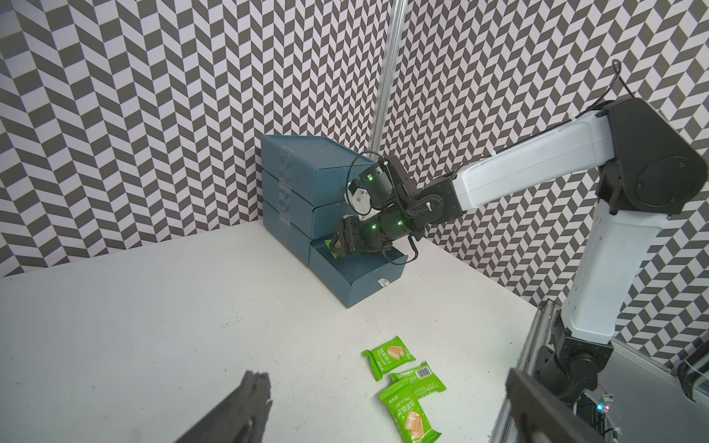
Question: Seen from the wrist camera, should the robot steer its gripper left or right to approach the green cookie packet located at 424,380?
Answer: Right.

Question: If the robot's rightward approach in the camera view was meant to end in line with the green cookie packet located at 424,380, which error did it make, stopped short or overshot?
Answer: Stopped short.

